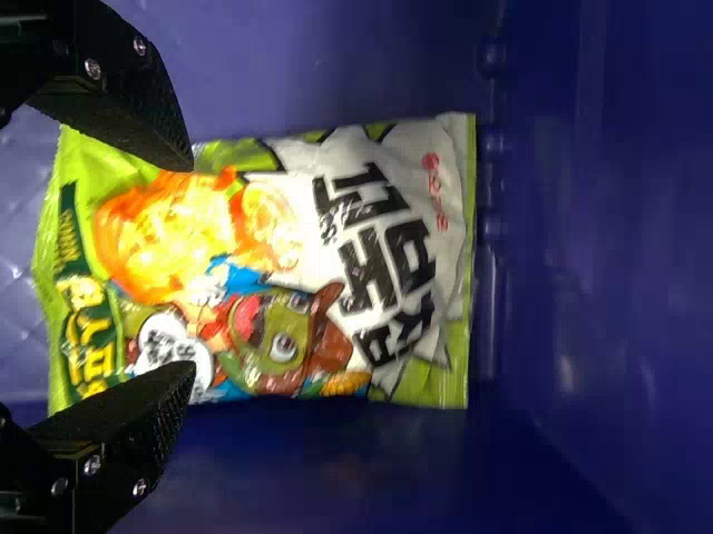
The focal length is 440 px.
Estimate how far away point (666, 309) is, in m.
0.15
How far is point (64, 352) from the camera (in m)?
0.21
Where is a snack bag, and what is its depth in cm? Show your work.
Position in the image: (290, 256)
Edge pixels: (32, 265), (472, 260)
Size in the image = √((472 - 32)² + (265 - 260)²) = 440 px
True size ≈ 23.3 cm
Distance = focal length × true size / size in the image = 440 × 23.3 / 440 = 23.3 cm
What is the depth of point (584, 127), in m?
0.19
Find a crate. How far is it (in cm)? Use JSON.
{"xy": [602, 245], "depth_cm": 18.6}
